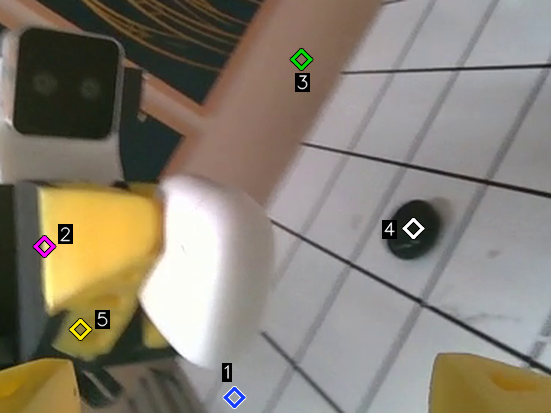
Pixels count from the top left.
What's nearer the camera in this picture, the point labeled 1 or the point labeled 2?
The point labeled 2.
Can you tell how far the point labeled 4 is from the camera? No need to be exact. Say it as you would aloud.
Forty-six centimetres.
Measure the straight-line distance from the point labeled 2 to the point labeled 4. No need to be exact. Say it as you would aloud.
Thirty-four centimetres.
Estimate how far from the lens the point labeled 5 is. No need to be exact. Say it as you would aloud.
Seventeen centimetres.
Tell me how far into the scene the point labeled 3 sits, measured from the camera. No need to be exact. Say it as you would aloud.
Seventy-eight centimetres.
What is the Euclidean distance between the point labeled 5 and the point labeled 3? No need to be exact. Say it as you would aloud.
Sixty-six centimetres.
